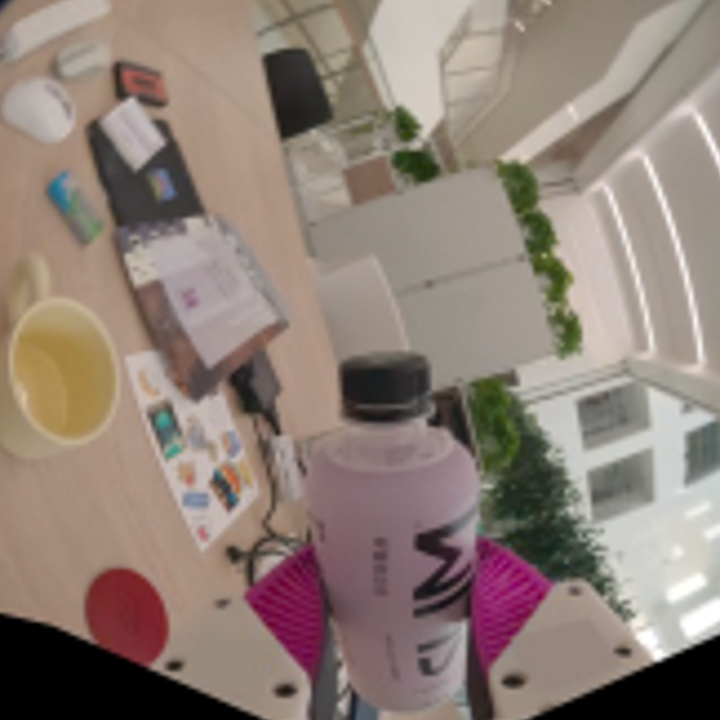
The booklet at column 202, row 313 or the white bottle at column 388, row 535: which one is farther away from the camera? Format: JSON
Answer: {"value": "booklet"}
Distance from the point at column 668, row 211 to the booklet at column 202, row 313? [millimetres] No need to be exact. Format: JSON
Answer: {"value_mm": 6762}
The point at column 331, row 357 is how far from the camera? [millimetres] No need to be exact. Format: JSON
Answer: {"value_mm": 958}
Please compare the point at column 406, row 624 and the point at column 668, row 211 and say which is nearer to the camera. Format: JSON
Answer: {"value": "point at column 406, row 624"}
